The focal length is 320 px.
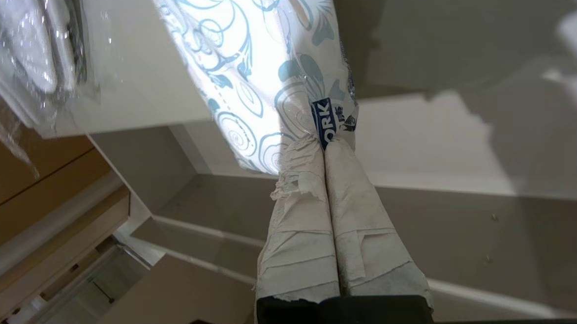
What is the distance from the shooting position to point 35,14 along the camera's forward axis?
245 mm

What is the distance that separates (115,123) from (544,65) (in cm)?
44.1

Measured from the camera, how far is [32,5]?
238mm

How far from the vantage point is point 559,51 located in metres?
0.267

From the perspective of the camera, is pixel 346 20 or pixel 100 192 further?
pixel 100 192

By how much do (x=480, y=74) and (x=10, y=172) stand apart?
1760mm

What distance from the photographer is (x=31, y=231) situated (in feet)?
4.860

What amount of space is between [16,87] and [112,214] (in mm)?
1826

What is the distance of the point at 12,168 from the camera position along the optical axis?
1386 millimetres

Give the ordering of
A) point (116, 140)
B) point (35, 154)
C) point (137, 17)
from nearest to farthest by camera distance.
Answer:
1. point (137, 17)
2. point (116, 140)
3. point (35, 154)

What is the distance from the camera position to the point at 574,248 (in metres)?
0.313

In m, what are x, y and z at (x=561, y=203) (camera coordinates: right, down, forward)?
(0.308, 0.047, 0.348)

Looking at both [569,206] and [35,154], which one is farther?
[35,154]

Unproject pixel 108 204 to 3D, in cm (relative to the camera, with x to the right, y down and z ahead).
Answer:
(-100.5, 23.8, 178.4)

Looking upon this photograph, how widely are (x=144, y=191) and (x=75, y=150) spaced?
1.192 metres

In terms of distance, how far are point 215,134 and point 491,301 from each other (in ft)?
1.736

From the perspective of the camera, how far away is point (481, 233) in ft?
1.195

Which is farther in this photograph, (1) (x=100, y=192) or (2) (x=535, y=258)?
(1) (x=100, y=192)

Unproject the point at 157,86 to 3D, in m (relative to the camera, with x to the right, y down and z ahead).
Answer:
(-0.113, -0.065, 0.275)

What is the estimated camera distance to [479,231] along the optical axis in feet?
1.205

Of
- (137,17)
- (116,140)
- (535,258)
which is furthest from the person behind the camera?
(116,140)

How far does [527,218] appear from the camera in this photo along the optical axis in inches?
13.94

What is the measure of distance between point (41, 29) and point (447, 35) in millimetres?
360
